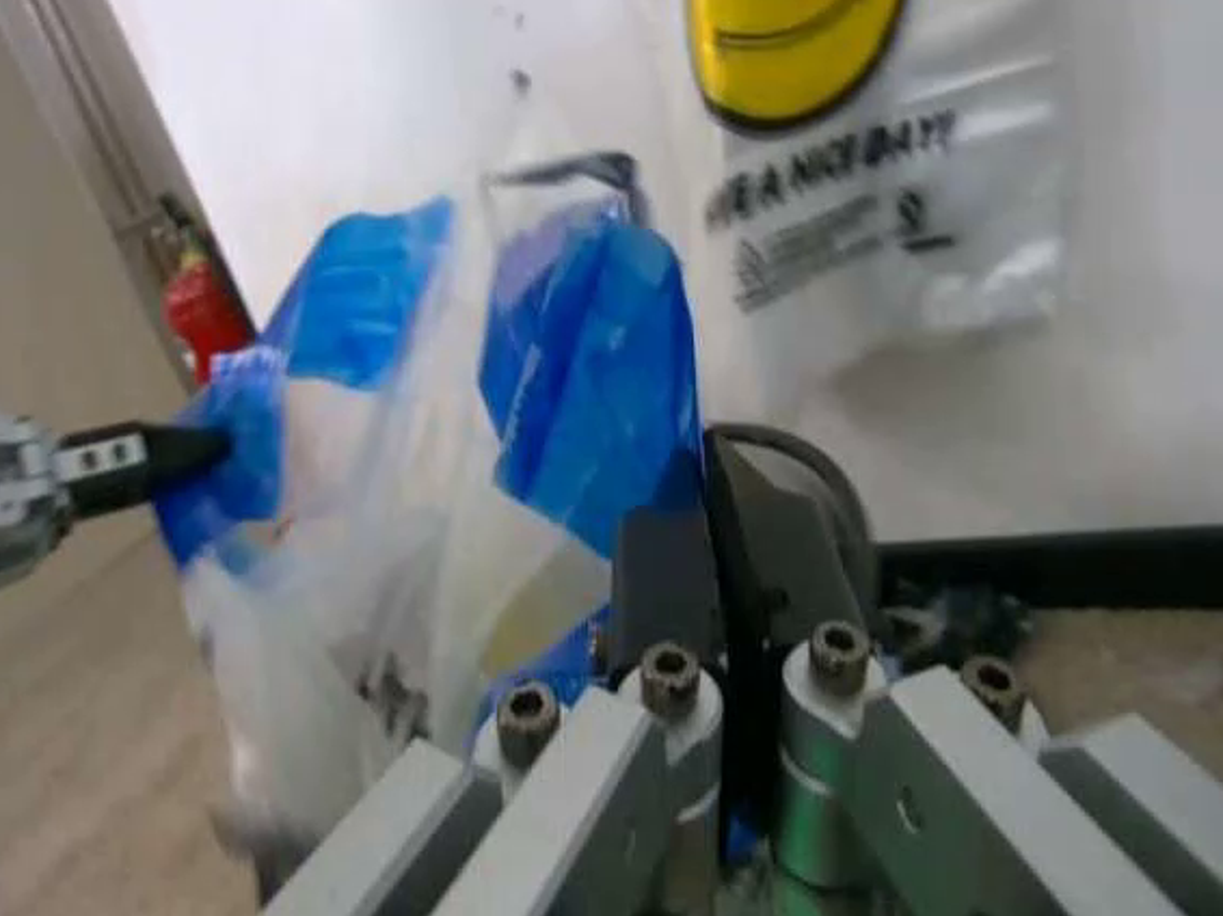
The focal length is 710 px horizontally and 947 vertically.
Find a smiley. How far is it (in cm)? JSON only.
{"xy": [791, 29], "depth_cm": 42.4}
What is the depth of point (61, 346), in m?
1.896
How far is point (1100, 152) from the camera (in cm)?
41.3
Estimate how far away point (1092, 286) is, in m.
0.440
